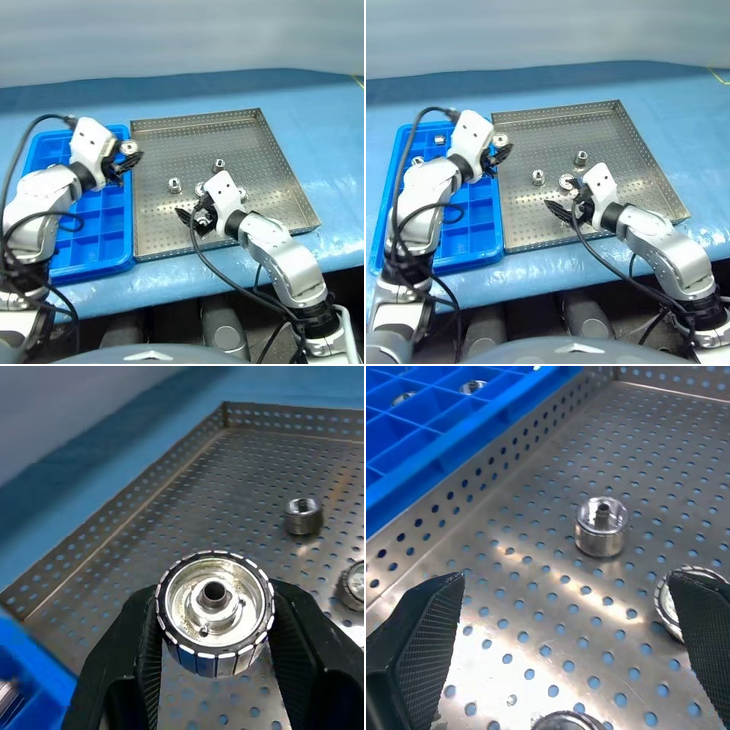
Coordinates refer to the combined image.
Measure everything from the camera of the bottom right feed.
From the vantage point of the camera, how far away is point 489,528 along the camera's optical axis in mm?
250

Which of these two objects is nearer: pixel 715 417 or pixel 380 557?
pixel 380 557

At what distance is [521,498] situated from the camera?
0.271 meters

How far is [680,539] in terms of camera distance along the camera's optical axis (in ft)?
0.765

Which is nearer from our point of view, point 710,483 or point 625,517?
point 625,517

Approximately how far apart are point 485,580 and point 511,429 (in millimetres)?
138

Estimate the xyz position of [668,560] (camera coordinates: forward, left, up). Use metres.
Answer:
(0.222, -0.087, -0.009)

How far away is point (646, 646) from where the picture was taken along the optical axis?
0.185m

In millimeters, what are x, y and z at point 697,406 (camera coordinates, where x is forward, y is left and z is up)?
(346, -169, 160)

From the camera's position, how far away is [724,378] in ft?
1.080

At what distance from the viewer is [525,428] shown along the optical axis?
281 millimetres

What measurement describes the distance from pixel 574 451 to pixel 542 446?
0.117 ft

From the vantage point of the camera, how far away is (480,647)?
0.187 m

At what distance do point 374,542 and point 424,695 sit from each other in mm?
153

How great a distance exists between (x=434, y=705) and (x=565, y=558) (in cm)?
16.3

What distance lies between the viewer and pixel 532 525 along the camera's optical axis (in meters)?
0.252

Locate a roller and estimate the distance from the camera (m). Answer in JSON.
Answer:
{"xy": [601, 526], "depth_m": 0.214}

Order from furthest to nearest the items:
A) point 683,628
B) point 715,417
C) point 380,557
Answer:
point 715,417
point 380,557
point 683,628
